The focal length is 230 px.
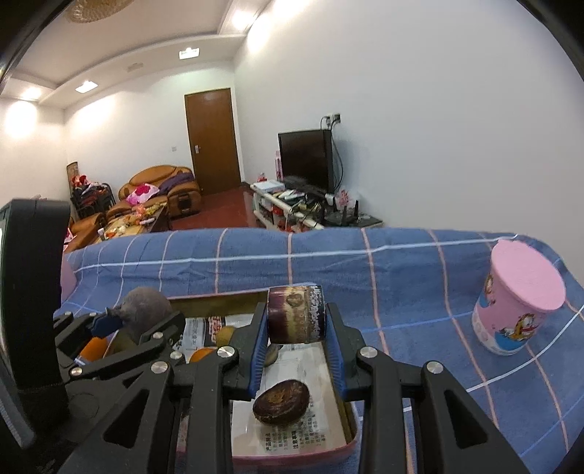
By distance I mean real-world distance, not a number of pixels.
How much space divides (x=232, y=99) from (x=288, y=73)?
2456mm

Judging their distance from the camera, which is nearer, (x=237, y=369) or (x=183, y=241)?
(x=237, y=369)

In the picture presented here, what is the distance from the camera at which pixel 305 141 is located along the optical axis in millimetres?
1532

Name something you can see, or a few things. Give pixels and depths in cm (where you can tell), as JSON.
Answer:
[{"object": "dark halved fruit", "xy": [281, 401], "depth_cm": 12.6}, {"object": "pink cartoon cup", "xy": [518, 314]}]

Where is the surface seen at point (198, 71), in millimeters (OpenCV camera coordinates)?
(-1821, -3416, 2941)

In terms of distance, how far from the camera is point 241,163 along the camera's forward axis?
4127mm

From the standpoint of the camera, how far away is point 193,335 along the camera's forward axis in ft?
0.687

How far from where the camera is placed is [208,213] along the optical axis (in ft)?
10.250

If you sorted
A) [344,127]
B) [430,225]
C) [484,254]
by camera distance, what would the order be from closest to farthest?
[484,254] → [430,225] → [344,127]

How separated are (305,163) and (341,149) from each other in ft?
1.056

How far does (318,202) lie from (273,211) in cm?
64.5

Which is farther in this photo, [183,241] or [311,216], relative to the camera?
[311,216]

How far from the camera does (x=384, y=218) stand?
1268 mm

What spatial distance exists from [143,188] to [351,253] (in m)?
3.677

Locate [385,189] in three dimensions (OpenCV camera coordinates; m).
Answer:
(0.530, -0.359, 1.190)

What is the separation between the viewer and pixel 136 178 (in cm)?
298.7

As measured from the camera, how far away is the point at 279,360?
0.609 feet

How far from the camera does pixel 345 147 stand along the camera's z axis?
1391 millimetres
